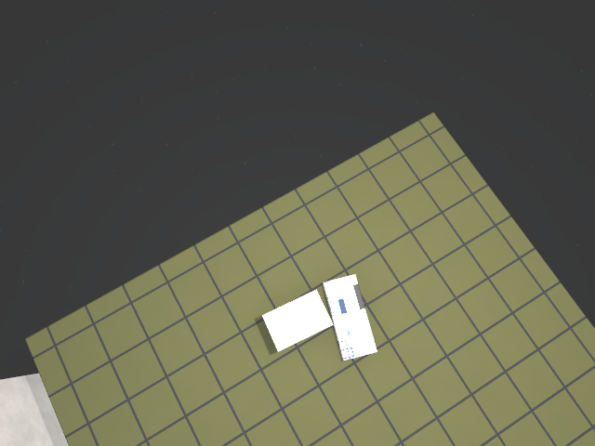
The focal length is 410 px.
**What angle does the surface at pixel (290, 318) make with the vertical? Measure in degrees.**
Approx. 90 deg.

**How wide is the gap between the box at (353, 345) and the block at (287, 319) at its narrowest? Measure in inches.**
Approx. 0.2 in.

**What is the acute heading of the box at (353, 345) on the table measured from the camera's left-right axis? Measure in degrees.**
Approx. 76 deg.

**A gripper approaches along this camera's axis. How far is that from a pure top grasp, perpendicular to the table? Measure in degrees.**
Approx. 15 deg.

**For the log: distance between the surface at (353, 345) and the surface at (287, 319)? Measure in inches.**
Approx. 4.2 in.

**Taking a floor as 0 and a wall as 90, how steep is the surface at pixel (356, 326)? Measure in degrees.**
Approx. 0 deg.

